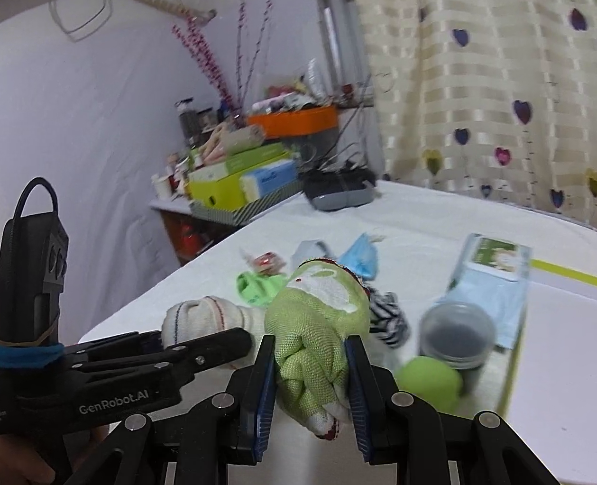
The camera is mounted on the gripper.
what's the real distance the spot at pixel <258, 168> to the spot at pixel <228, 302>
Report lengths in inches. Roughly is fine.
23 in
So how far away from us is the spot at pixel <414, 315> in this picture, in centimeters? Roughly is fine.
31 cm
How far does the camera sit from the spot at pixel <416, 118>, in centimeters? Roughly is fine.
68 cm
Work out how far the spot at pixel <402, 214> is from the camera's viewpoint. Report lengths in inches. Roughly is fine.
21 in
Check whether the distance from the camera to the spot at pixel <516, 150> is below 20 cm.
no
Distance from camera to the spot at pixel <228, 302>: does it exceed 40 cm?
no
